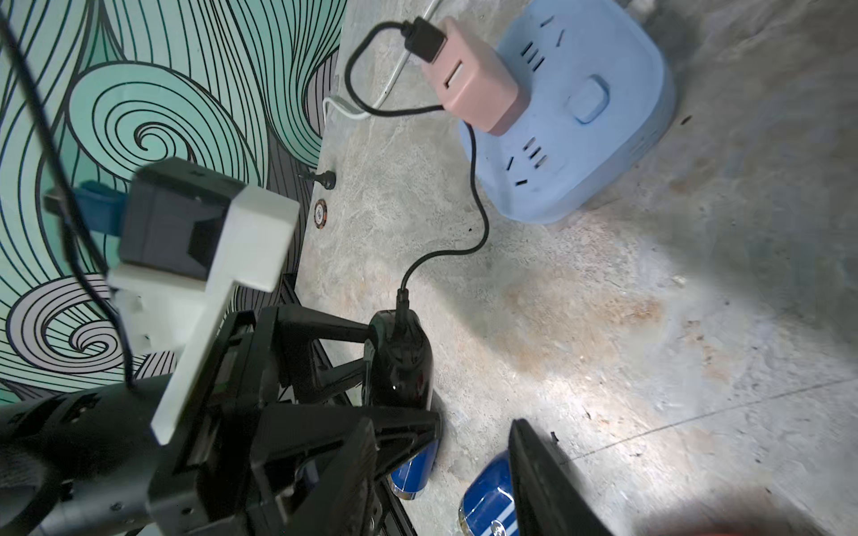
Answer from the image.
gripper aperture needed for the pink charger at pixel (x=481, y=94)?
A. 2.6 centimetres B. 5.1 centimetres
B
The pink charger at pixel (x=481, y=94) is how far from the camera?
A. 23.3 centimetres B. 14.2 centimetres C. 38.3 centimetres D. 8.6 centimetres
B
